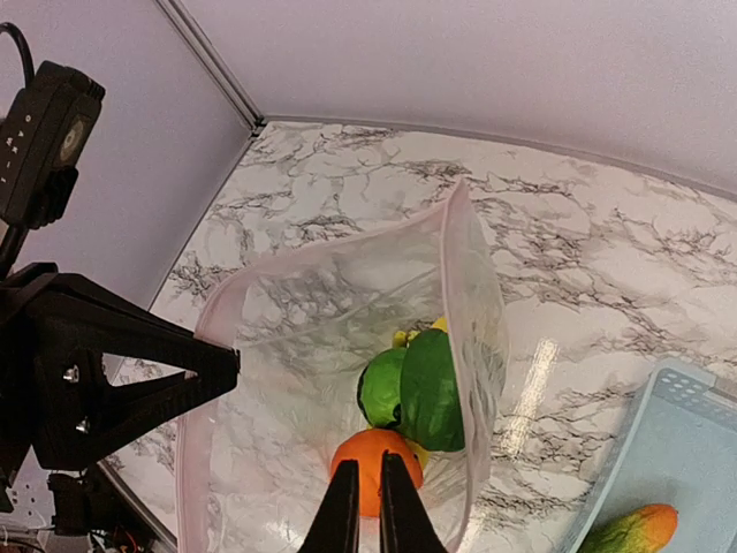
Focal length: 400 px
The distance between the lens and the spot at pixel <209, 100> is 70.3 cm.
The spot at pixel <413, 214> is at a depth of 52.8 cm.
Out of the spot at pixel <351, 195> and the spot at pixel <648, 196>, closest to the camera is the spot at pixel <648, 196>.
